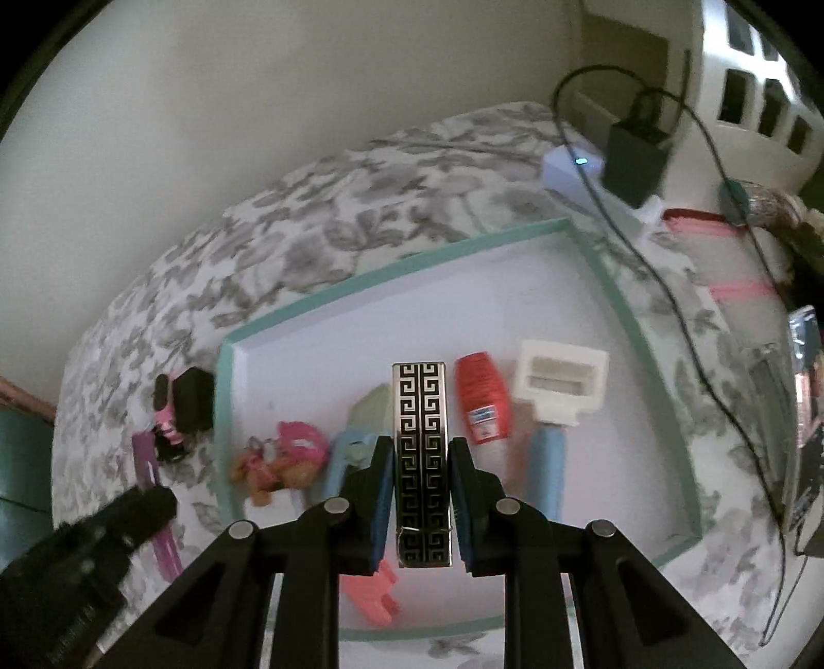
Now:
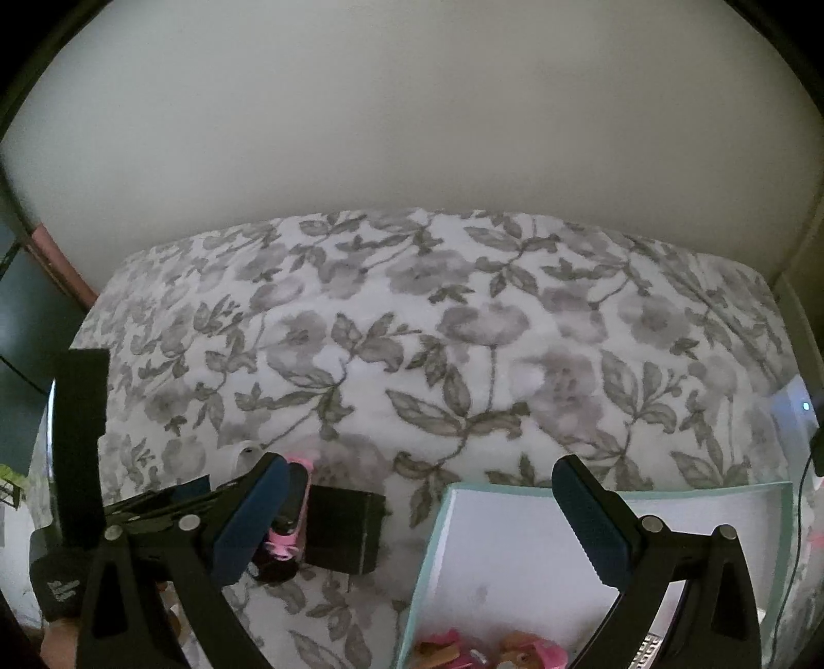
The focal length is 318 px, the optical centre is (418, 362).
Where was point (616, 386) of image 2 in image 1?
[337, 238]
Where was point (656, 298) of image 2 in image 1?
[386, 168]
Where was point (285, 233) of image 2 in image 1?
[158, 269]
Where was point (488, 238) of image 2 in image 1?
[265, 201]
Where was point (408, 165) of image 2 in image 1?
[212, 183]
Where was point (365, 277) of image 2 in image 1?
[199, 266]
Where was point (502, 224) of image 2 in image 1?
[275, 187]
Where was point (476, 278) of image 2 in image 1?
[256, 229]
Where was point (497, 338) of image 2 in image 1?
[265, 255]
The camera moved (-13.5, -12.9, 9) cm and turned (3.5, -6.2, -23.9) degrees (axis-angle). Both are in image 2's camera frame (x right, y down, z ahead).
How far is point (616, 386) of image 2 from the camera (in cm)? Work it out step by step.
Same point in image 1: (337, 238)
Lens distortion: too large to triangulate
Depth ~ 19.3 cm
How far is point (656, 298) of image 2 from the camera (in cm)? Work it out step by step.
Same point in image 1: (386, 168)
Lens distortion: too large to triangulate
Depth ~ 22.8 cm
